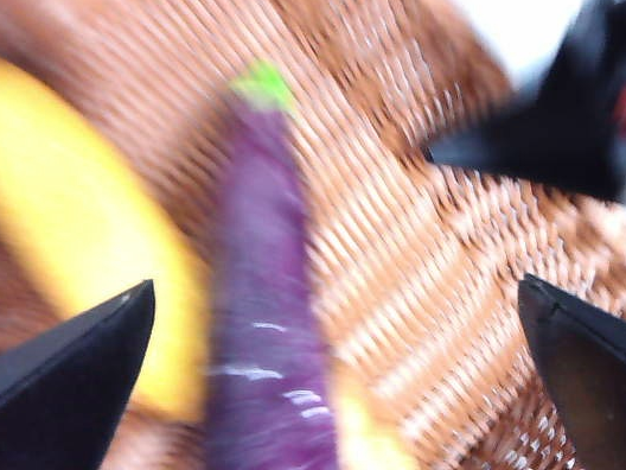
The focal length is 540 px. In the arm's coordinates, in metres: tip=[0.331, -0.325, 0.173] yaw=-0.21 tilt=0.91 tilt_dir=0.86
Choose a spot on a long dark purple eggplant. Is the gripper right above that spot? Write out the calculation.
Long dark purple eggplant: at (286, 434)
Where the gripper would land: (233, 332)
Error right in the image ≈ -0.034 m (measured parallel to the ground, though from here the point appears right of the landing spot)
Error up in the image ≈ -0.030 m
Image right, in the arm's axes = (cos(yaw), sin(yaw)) = (cos(-0.21), sin(-0.21)) = (0.978, -0.208)
Image up, in the arm's axes = (-sin(yaw), cos(yaw)) = (0.208, 0.978)
Move = error right * image right + error up * image up = -0.034 * (0.978, -0.208) + (-0.030) * (0.208, 0.978) = (-0.039, -0.022) m
Goal = tip + move = (0.331, -0.325) + (-0.039, -0.022) = (0.292, -0.347) m
Distance to move = sqrt((-0.039)^2 + (-0.022)^2) = 0.045 m
Lined up (within 0.02 m)? 0.045 >= 0.02, so no
